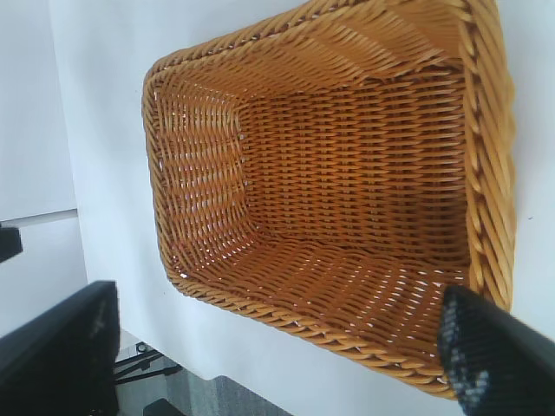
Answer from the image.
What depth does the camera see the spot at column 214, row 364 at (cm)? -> I'd estimate 53.3 cm.
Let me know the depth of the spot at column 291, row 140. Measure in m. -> Around 0.355 m.
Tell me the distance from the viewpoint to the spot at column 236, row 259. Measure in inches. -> Looks like 14.8 in.
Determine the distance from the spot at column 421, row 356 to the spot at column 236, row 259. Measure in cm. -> Approximately 20.0 cm.
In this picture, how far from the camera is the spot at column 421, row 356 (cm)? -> It's 20.5 cm away.
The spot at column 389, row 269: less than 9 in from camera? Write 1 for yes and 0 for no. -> 0
